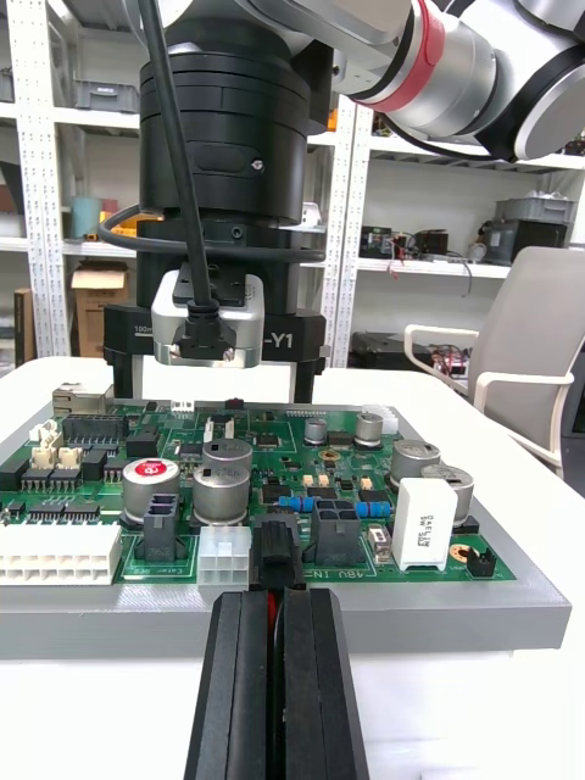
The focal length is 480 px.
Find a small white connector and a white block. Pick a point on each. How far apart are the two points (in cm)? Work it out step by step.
Small white connector: pixel (219, 553), depth ≈ 13.8 cm
White block: pixel (423, 524), depth ≈ 14.8 cm
Offset in the image plane ≈ 6.2 cm
Depth offset = 14.8 - 13.8 = 1.0 cm
Total distance = sqrt(offset in the image plane^2 + depth offset^2) = sqrt(6.2^2 + 1.0^2) = 6.3 cm
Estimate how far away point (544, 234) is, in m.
2.194
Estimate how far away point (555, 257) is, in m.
1.187
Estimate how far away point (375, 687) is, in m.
0.145
